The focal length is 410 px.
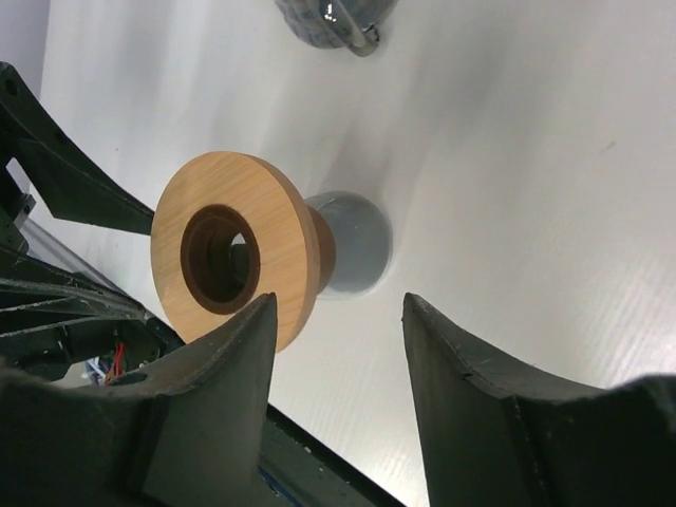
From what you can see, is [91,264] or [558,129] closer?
[558,129]

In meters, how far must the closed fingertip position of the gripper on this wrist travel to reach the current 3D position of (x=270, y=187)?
0.086

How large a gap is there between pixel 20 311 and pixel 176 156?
267 millimetres

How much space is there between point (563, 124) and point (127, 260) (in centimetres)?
48.9

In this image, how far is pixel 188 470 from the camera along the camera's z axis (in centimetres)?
6.6

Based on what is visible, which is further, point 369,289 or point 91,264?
point 91,264

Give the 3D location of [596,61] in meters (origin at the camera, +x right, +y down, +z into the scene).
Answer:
(0.156, -0.120, 0.251)

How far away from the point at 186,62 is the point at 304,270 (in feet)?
1.125

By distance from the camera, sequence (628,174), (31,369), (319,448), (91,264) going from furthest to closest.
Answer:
(91,264) > (31,369) > (319,448) > (628,174)

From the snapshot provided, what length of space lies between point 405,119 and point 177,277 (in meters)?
0.200

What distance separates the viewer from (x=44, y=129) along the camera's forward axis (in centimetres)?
22.4

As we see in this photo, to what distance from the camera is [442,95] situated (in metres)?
0.300

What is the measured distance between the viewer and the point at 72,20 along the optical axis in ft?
1.739

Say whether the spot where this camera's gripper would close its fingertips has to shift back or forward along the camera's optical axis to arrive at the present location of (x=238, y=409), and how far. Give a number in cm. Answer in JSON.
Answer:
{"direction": "back", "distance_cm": 5.5}

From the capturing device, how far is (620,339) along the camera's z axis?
0.840ft

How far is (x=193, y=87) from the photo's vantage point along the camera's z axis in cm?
42.8

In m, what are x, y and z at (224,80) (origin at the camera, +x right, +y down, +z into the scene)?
(-0.117, -0.174, 0.406)

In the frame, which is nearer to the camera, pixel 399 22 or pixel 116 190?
pixel 116 190

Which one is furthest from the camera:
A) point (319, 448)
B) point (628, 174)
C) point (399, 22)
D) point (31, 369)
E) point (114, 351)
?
point (114, 351)

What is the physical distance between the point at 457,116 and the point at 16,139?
272 mm

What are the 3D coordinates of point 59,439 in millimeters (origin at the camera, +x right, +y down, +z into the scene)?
(-28, 18, 40)

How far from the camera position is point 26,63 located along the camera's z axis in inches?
22.74

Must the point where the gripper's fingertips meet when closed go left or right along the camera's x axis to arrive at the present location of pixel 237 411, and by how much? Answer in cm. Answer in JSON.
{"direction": "left", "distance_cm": 2.3}

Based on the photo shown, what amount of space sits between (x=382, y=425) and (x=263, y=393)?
253 mm

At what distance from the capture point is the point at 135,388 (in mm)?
69

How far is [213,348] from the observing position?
0.094 metres

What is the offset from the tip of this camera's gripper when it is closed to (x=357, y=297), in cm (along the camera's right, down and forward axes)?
(1.4, 1.8, 20.1)
